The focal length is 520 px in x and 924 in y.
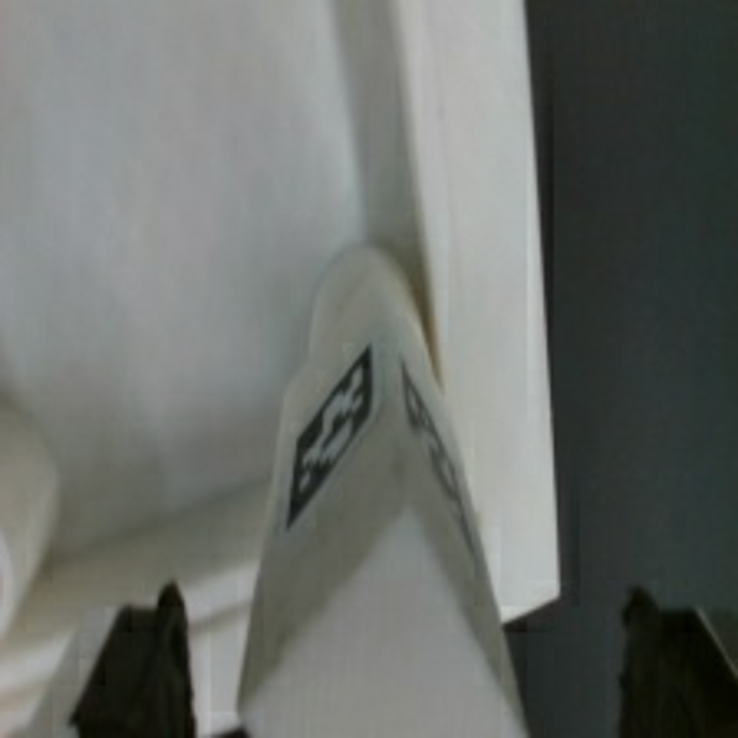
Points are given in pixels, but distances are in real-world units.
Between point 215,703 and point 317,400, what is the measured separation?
0.235 feet

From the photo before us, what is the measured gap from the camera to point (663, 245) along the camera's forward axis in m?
0.158

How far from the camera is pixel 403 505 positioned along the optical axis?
6.7 centimetres

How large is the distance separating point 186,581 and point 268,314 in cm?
4.7

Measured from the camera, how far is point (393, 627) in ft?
0.227

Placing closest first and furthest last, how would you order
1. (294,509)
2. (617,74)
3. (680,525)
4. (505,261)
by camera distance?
(294,509) → (505,261) → (617,74) → (680,525)

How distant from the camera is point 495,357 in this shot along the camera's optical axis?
5.14 inches

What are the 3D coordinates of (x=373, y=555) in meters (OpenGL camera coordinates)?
(0.000, -0.014, -0.067)

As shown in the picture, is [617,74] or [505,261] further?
[617,74]

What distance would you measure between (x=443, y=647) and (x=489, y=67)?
76 mm

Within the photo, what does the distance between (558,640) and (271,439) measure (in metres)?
0.110

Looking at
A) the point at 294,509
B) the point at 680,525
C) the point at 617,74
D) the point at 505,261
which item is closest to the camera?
the point at 294,509

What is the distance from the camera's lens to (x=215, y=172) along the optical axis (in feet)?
0.467

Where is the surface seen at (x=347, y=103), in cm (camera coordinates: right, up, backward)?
(-0.7, 3.9, -14.0)

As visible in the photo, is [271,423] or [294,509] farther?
[271,423]

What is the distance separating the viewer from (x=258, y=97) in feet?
0.455

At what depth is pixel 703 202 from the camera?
0.512ft

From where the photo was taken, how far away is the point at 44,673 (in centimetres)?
14.4

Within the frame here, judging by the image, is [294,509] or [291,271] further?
[291,271]

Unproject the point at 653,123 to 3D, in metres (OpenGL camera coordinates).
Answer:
(0.080, 0.039, -0.150)

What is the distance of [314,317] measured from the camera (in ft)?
0.487

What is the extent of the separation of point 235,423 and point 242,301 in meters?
0.022
